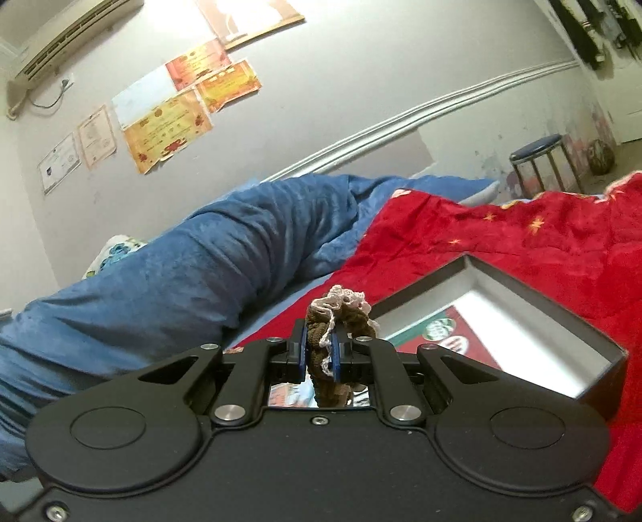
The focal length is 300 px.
(1) The spot at pixel <424, 500> or the open box seen at <533, 321>, which one's closer? Format: JSON
Solution: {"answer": "spot at pixel <424, 500>"}
(2) Tell me how far into the scene the brown crocheted scrunchie seen at <336, 317> sits, measured from the camera. (in centimeters) Format: JSON
Solution: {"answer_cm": 13.4}
(3) How far do you reckon the spot at pixel <320, 169> is from the spot at pixel <275, 132>? (in centimeters) Format: JSON
Solution: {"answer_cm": 24.8}
(4) what depth is the spot at pixel <482, 319> at
(in centimeters) Format: JSON
Solution: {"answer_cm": 22.5}
